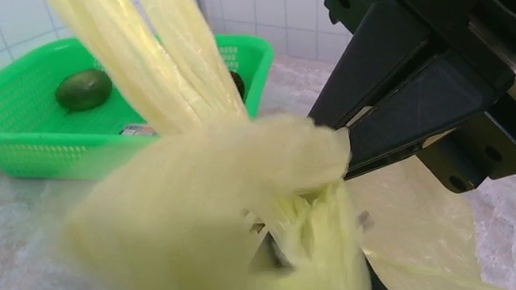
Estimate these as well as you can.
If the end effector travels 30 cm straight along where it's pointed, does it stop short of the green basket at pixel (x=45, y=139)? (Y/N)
N
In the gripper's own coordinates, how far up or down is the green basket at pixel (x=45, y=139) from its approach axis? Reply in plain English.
The up/down offset of the green basket at pixel (x=45, y=139) from the tool axis, in gripper coordinates, is 14.6 cm down.
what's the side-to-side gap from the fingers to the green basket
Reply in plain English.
Roughly 27.2 cm to the left for the green basket.
